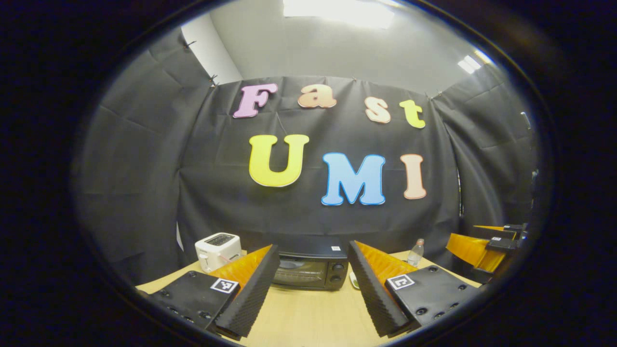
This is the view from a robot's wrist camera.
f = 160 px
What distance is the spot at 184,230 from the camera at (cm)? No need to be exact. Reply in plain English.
The spot at 184,230 sits about 73 cm away.
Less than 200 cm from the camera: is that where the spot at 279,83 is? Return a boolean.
True
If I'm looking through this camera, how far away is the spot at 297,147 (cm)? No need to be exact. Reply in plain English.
Close to 84 cm.
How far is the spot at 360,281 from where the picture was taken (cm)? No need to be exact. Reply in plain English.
9 cm from the camera.
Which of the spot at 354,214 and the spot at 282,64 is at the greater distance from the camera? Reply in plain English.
I think the spot at 282,64.
